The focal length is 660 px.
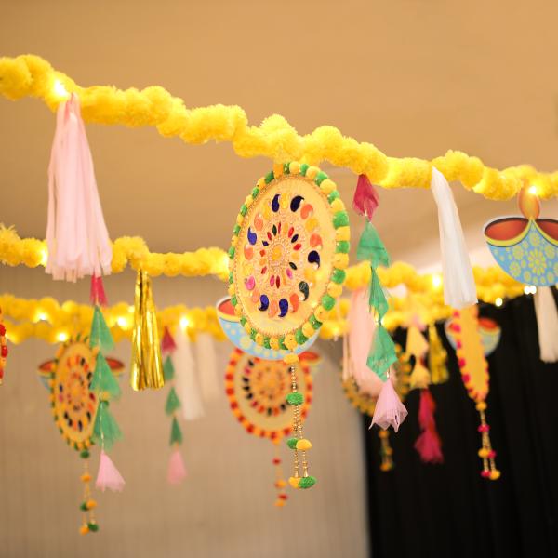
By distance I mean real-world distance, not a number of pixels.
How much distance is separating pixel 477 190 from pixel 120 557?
3867 millimetres

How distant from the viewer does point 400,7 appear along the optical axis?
2.56 meters

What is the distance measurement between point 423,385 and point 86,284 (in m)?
2.81

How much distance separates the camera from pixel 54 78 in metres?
1.75

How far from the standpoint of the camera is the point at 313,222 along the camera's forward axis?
1919mm

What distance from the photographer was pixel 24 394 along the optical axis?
478 centimetres

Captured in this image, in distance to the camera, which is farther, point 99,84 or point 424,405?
point 424,405

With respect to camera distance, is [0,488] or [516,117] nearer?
[516,117]

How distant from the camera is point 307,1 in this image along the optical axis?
2.51 metres

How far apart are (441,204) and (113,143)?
194cm

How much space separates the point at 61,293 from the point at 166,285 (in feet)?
3.11

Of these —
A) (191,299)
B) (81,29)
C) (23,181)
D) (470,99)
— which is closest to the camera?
(81,29)

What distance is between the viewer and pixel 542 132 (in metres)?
3.61

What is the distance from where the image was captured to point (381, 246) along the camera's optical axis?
7.09 feet

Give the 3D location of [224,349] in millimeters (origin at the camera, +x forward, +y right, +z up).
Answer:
(5859, -483, -624)

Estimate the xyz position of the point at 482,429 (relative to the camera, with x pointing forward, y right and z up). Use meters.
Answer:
(3.61, 1.11, -0.82)

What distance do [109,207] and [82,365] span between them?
4.31 feet

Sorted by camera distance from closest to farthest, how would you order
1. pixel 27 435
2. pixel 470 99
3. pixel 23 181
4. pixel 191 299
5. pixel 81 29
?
1. pixel 81 29
2. pixel 470 99
3. pixel 23 181
4. pixel 27 435
5. pixel 191 299

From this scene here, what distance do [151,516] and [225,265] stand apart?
2.84 m

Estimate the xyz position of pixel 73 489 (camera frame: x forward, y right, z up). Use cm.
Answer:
(479, -149, -153)

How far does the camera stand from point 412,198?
4.46 metres

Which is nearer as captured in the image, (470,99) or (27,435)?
(470,99)

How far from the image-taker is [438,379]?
156 inches
